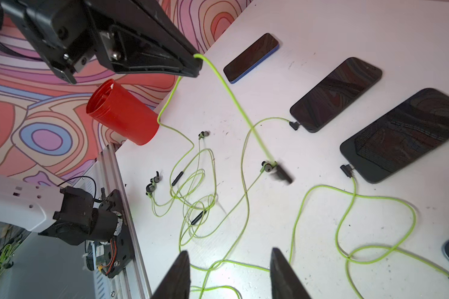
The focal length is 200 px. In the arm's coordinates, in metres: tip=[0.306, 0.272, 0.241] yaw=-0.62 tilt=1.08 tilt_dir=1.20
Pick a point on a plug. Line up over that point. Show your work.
Plug: pixel (282, 173)
Spot straight below the gripper: (305, 275)
Error right in the image: about -0.014 m
Error up in the image: about 0.144 m
Image right, in the arm's axes = (cos(yaw), sin(yaw)) = (cos(-0.62), sin(-0.62)) = (0.814, -0.581)
Image up, in the arm's axes = (-sin(yaw), cos(yaw)) = (0.581, 0.814)
Move = error right * image right + error up * image up = -0.014 * (0.814, -0.581) + 0.144 * (0.581, 0.814) = (0.072, 0.125) m
Target = tip + move = (0.306, 0.272) + (0.072, 0.125) = (0.378, 0.397) m
Distance to move = sqrt(0.072^2 + 0.125^2) = 0.144 m
Lined up before moving (within 0.02 m)? 0.144 >= 0.02, so no
